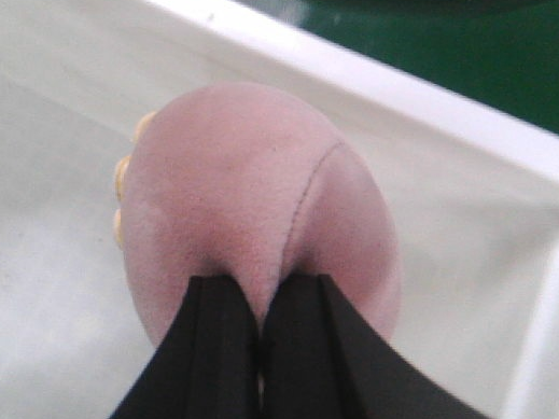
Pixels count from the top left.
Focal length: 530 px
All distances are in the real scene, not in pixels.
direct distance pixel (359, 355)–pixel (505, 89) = 0.35 m.
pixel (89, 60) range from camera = 0.27 m.
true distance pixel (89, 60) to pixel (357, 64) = 0.15 m.
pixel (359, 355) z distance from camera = 0.08 m.
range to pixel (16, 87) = 0.38 m.
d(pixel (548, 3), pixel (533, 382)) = 0.32 m.
